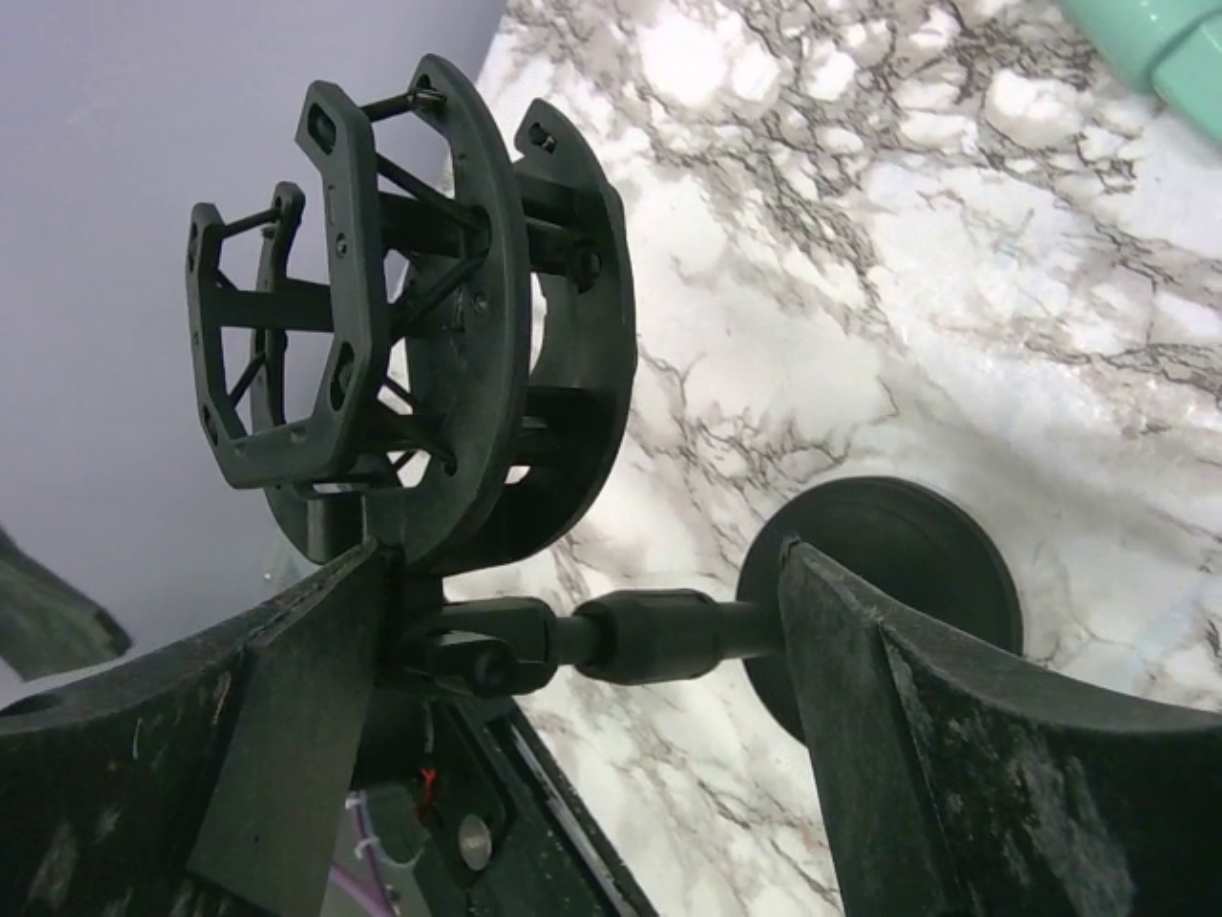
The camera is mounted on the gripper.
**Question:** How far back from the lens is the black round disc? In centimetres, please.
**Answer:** 26.8 cm

